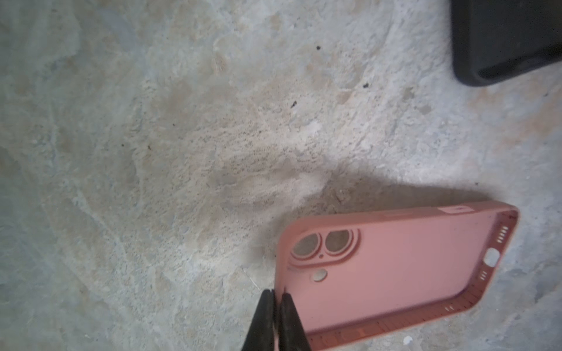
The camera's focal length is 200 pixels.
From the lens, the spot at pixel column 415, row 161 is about 117 mm away.
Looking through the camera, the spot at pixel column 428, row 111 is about 109 mm away.
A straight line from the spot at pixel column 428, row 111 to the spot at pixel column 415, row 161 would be 26 mm long.
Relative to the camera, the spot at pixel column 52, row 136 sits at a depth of 119 mm.
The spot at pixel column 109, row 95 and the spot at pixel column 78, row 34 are 29 mm apart.
